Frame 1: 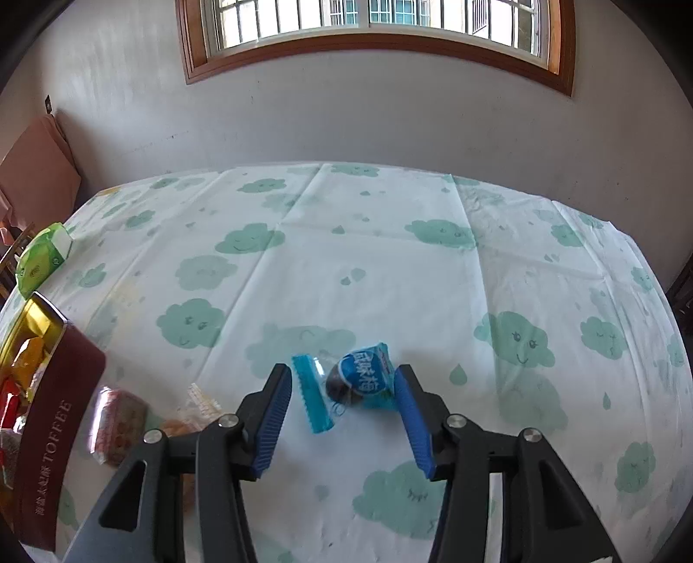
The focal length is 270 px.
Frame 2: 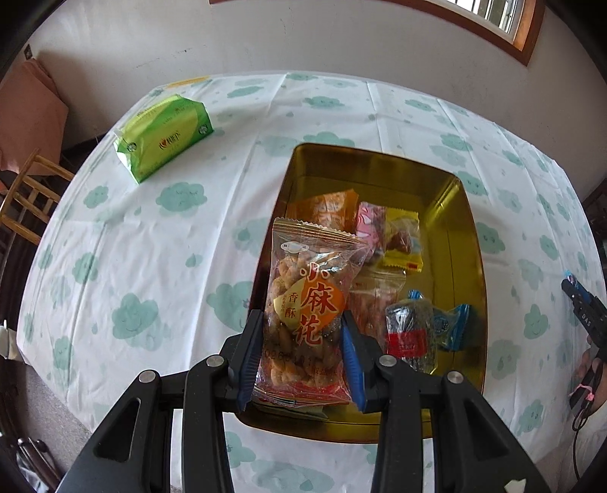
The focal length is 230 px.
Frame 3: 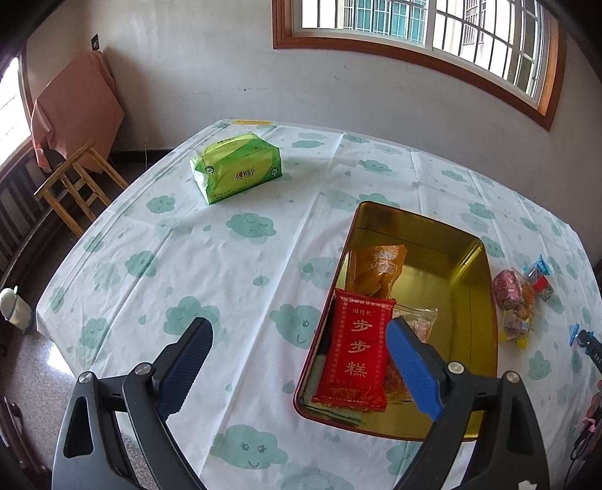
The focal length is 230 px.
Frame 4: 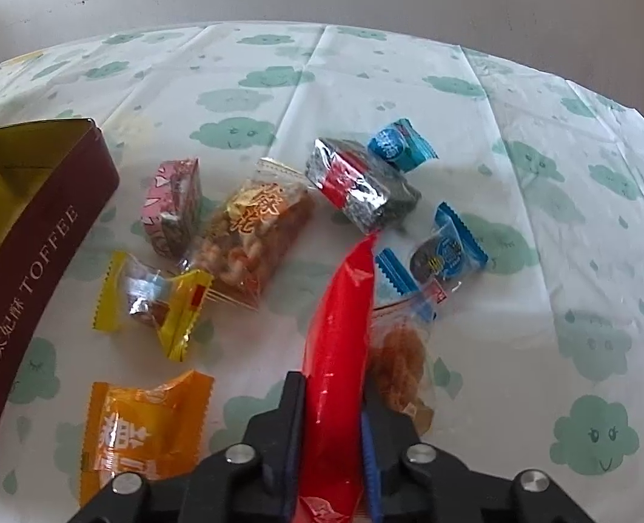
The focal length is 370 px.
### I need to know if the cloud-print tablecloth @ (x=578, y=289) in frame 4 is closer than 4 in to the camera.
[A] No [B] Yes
[A] No

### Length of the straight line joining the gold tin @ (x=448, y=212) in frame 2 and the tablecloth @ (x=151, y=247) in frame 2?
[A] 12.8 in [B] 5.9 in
[A] 12.8 in

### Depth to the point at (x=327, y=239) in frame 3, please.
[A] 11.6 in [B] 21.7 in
[A] 11.6 in

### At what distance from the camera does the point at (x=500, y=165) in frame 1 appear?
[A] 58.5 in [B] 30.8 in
[B] 30.8 in

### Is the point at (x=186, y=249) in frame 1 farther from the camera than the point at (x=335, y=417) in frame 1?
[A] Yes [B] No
[A] Yes

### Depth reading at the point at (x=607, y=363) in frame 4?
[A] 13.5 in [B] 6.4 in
[B] 6.4 in

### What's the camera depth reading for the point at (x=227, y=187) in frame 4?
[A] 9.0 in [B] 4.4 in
[A] 9.0 in

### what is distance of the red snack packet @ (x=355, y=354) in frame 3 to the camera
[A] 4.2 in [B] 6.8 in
[B] 6.8 in

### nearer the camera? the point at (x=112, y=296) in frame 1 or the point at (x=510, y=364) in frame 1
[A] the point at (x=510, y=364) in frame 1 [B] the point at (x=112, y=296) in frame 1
[A] the point at (x=510, y=364) in frame 1

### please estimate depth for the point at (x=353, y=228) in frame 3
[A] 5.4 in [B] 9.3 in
[B] 9.3 in

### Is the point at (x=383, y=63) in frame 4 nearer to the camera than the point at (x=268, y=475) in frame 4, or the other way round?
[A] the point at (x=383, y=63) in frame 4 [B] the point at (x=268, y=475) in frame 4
[B] the point at (x=268, y=475) in frame 4

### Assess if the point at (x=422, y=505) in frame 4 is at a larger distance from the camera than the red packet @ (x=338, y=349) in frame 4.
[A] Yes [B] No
[B] No

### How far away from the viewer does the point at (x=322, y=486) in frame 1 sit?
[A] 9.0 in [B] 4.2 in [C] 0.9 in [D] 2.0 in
[B] 4.2 in

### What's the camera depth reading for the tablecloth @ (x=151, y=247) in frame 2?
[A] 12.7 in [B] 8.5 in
[B] 8.5 in

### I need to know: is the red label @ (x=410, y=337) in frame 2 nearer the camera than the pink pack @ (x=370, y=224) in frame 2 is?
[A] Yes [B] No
[A] Yes

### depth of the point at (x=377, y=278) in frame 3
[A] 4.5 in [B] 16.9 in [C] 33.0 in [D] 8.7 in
[D] 8.7 in

